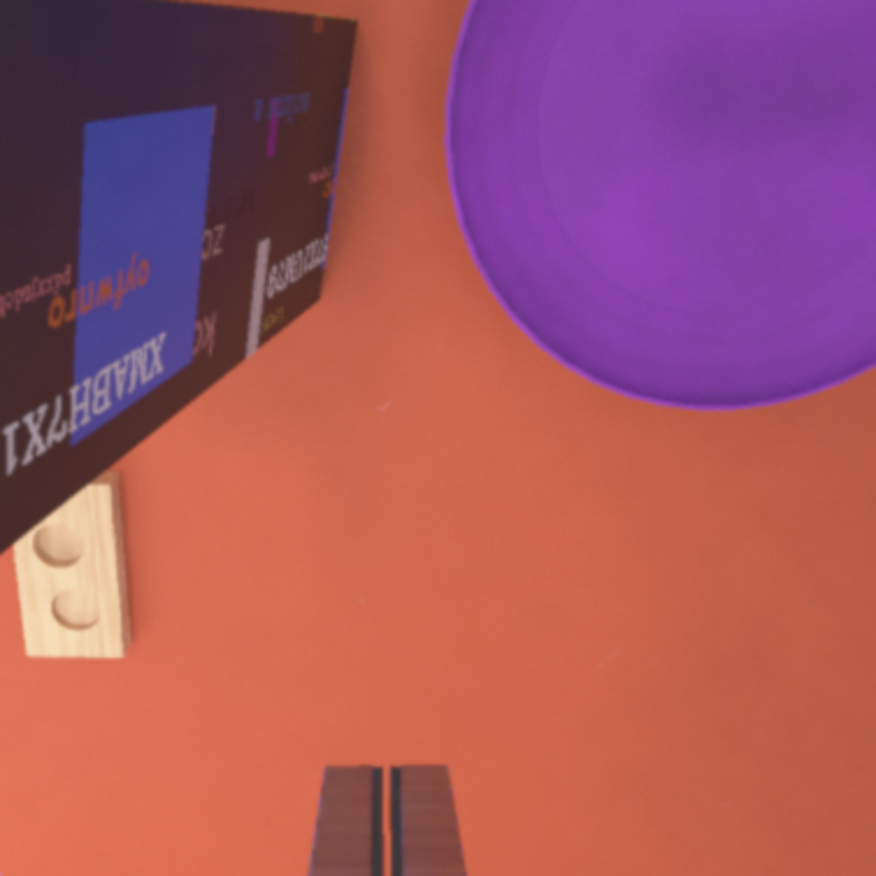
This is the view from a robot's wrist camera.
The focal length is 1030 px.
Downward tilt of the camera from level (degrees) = 67 degrees
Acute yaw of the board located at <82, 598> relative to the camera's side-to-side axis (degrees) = 87 degrees
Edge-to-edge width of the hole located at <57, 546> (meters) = 0.02 meters
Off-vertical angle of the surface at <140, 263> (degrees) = 13 degrees
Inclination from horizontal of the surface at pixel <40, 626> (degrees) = 1 degree
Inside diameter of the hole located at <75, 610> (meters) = 0.02 meters
